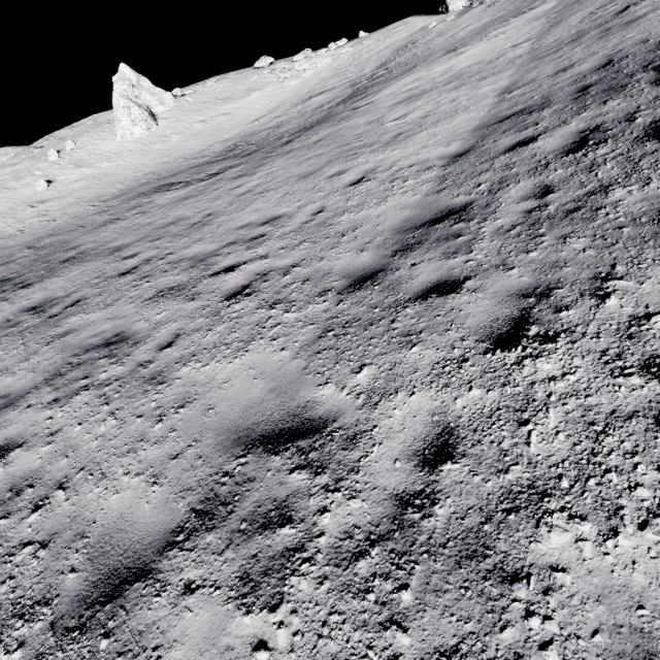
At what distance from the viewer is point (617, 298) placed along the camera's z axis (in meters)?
2.97

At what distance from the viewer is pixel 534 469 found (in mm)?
2281

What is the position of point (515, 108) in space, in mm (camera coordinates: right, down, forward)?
(4209, -5030, 7504)

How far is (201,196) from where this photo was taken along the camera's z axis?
11391 millimetres

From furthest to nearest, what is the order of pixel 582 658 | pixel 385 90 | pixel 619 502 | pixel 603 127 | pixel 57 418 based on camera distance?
1. pixel 385 90
2. pixel 603 127
3. pixel 57 418
4. pixel 619 502
5. pixel 582 658

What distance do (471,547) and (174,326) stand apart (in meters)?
4.88

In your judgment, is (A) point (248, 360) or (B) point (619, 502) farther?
(A) point (248, 360)

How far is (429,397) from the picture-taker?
2916 mm

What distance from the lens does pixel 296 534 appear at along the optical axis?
97.0 inches

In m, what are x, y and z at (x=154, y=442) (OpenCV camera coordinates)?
(-1.89, 1.21, 3.55)

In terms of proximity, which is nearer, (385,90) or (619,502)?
(619,502)

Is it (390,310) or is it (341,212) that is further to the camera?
(341,212)

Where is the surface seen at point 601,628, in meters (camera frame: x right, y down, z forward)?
(1.40, 1.54, 1.71)

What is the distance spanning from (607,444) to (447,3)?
27.3 metres

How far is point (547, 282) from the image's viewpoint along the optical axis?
3.39 metres

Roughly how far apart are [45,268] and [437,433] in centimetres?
1234

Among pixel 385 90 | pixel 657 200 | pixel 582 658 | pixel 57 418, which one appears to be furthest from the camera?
pixel 385 90

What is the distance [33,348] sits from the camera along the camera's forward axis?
6.19 m

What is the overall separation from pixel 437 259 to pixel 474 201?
1.57 metres

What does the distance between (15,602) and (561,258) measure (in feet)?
19.5

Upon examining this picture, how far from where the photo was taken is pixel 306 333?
4.20 m

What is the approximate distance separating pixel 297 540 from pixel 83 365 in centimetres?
469

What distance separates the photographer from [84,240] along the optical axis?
1134 centimetres
